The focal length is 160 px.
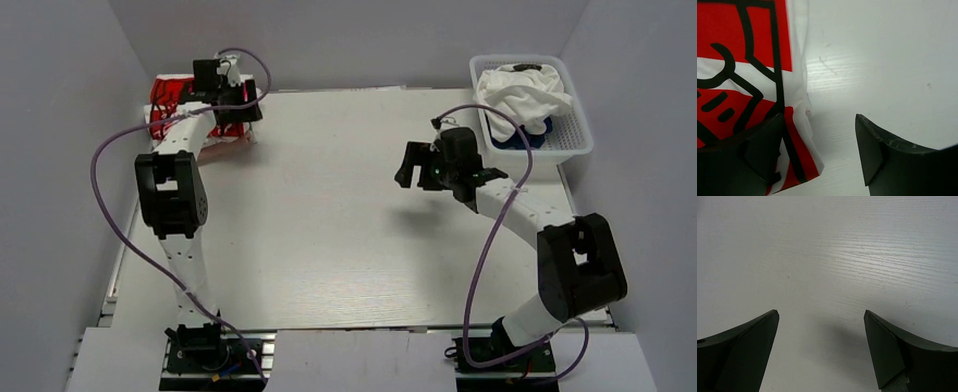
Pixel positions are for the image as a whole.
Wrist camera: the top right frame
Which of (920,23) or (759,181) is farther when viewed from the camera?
(920,23)

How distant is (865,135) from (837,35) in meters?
0.182

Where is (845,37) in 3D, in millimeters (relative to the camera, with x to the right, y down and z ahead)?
(32, -95, 247)

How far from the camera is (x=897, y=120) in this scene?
274mm

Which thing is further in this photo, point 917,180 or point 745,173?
point 745,173

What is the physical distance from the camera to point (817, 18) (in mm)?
237

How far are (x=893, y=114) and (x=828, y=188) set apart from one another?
0.164m

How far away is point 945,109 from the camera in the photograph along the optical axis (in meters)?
0.290

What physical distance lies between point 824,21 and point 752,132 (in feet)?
0.664

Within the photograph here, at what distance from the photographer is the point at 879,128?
106 mm

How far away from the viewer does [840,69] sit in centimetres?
24.9

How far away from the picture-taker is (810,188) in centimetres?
25.4

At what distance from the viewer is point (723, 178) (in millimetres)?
65

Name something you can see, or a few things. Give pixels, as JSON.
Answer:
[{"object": "printed shirt", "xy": [742, 53]}]

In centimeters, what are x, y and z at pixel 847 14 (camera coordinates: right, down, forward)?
(3.5, -13.1, 24.4)

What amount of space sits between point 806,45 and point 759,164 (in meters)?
0.184

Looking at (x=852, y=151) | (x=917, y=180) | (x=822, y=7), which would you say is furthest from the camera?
(x=852, y=151)

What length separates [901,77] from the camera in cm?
26.9
